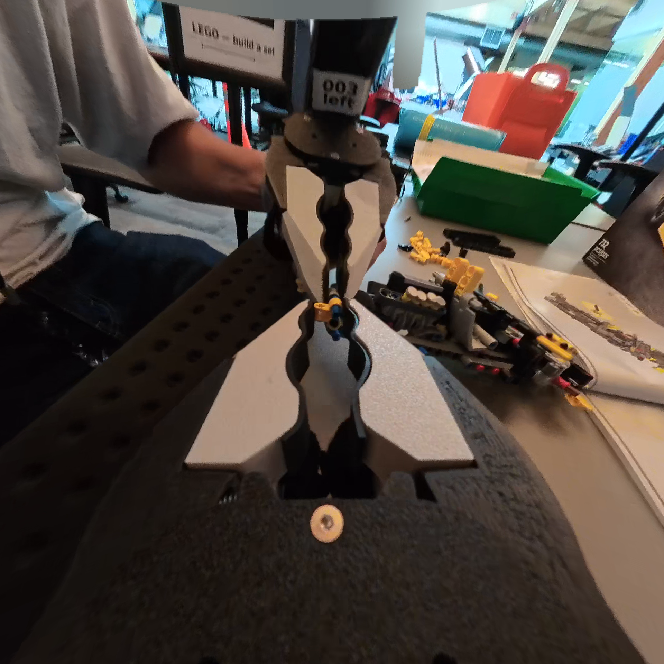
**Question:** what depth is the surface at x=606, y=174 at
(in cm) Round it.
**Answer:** 243 centimetres.

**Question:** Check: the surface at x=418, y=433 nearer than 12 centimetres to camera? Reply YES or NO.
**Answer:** YES.

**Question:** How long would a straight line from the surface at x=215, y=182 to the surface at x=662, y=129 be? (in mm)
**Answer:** 5577 millimetres.

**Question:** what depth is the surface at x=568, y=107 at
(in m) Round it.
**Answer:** 1.10 metres.

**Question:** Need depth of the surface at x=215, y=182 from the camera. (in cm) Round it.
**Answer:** 33 centimetres.

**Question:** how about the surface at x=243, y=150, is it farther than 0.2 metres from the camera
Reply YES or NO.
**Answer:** YES.

